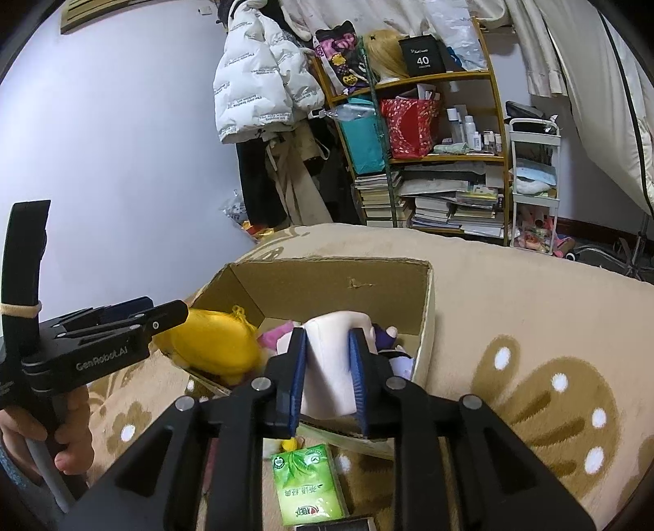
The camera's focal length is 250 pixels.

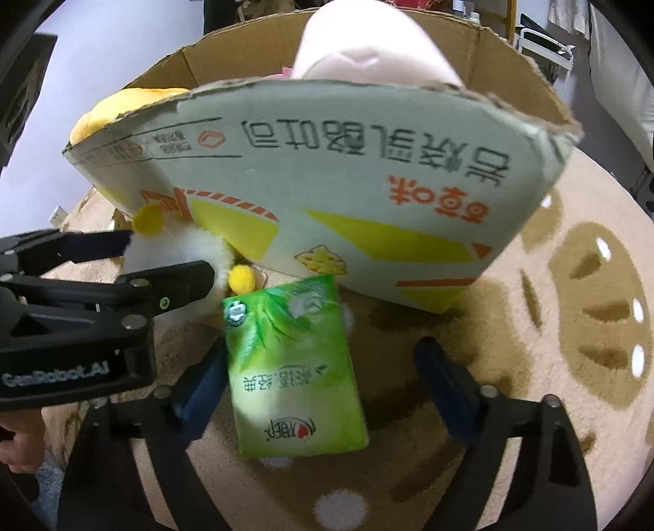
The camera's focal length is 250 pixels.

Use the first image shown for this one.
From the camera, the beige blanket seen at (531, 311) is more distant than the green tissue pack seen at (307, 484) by 8.1 cm.
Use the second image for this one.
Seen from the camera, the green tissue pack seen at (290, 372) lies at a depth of 8.8 cm.
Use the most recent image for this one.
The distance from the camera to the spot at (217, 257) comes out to 11.6 cm.
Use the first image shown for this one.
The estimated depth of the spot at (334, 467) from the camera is 17.8 cm.
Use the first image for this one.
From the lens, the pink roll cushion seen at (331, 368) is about 11.1 cm away.
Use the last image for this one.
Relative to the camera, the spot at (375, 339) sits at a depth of 12.0 cm.
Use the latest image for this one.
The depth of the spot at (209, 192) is 8.2 cm.
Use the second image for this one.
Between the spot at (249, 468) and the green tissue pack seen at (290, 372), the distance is 7.0 cm.
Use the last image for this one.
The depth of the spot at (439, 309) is 11.3 cm.
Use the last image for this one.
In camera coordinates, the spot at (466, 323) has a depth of 11.4 cm.
